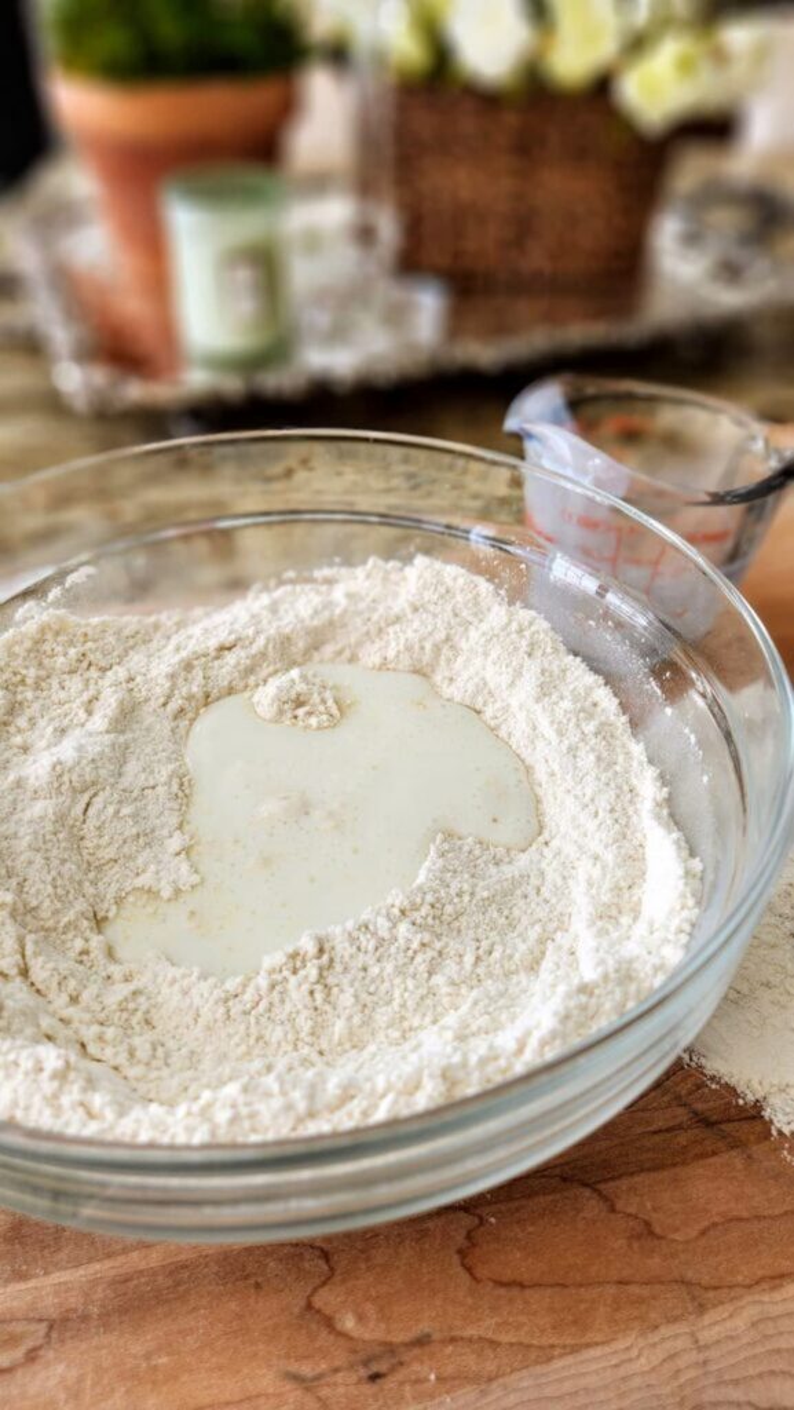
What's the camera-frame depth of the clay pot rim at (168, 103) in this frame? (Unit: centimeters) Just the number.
115
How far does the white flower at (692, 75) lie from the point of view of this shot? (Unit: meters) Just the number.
1.08
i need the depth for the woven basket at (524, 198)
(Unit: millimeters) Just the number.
1189
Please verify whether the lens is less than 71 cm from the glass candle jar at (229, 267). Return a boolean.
False
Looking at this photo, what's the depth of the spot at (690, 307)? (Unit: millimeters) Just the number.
1235
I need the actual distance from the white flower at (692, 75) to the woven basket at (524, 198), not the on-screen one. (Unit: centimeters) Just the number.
15
